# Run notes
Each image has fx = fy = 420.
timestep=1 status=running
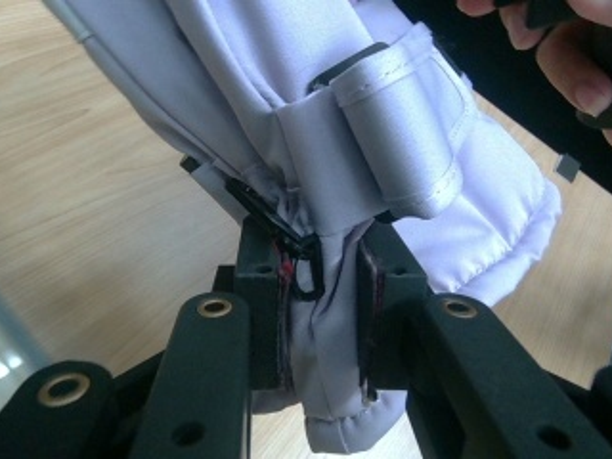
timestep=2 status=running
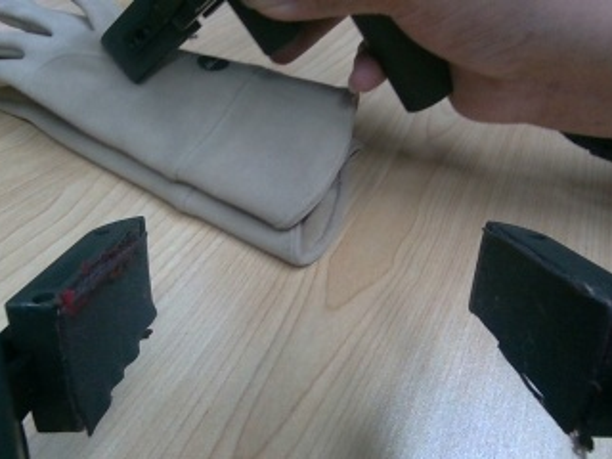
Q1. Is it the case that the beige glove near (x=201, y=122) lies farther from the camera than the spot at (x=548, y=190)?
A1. Nope

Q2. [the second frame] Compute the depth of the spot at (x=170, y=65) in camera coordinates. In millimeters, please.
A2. Approx. 191 mm

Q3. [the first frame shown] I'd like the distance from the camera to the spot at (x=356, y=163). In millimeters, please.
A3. Approx. 85 mm

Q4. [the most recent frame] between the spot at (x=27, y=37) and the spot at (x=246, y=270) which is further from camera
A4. The spot at (x=27, y=37)

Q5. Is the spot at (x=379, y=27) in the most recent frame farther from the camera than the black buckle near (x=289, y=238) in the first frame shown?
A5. Yep

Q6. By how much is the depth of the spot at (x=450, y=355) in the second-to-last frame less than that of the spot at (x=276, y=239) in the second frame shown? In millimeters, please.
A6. 99 mm

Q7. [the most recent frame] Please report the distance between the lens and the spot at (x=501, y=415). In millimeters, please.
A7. Approx. 130 mm

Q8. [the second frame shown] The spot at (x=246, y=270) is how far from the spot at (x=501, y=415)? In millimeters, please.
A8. Approx. 97 mm

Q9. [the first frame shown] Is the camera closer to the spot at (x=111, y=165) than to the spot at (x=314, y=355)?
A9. Nope

